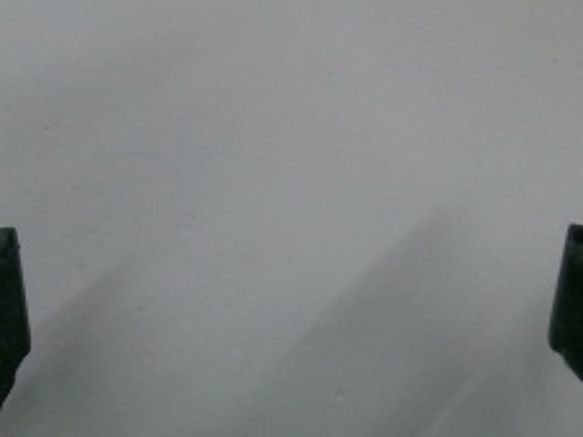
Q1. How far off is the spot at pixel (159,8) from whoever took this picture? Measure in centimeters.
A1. 14.7 centimeters.

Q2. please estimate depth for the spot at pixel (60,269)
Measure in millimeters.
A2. 113 millimeters.

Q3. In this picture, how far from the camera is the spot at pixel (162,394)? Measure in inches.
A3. 4.1 inches.

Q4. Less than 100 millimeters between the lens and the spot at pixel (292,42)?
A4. No.

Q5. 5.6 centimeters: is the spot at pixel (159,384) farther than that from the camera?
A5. Yes.

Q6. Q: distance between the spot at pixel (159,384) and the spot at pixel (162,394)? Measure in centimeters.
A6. 0.2 centimeters.

